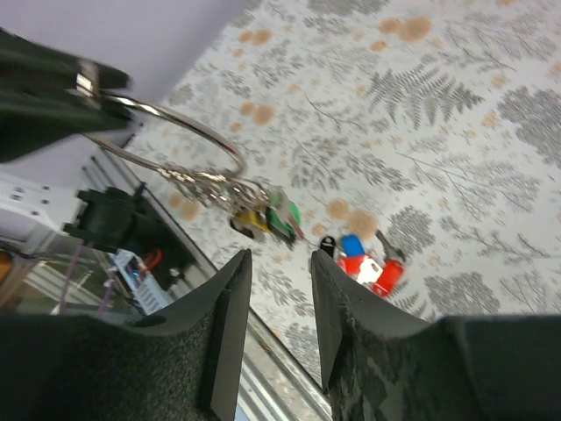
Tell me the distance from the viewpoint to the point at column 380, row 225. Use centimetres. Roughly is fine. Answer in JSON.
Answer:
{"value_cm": 43}
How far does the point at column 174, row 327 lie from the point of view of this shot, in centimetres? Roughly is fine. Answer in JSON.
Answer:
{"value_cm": 7}
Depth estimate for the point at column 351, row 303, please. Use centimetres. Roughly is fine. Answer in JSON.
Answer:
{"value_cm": 9}
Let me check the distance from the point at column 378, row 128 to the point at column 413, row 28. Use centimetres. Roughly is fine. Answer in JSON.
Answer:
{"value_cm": 17}
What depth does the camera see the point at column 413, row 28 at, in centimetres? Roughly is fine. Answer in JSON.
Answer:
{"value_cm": 51}
